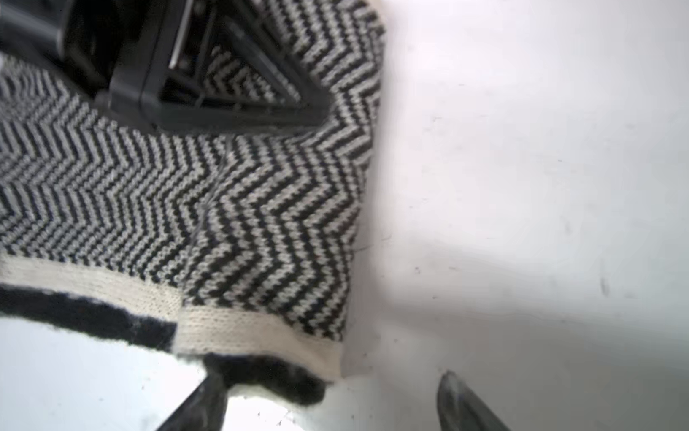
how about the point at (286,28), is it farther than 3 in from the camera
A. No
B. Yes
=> B
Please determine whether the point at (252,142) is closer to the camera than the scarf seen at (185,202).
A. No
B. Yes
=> B
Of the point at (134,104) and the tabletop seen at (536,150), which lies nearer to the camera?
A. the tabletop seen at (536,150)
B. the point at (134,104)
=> B
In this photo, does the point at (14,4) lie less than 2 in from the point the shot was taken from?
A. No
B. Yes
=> A
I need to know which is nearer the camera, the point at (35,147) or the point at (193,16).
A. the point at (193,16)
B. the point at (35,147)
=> A
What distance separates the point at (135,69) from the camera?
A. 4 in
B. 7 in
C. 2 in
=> A
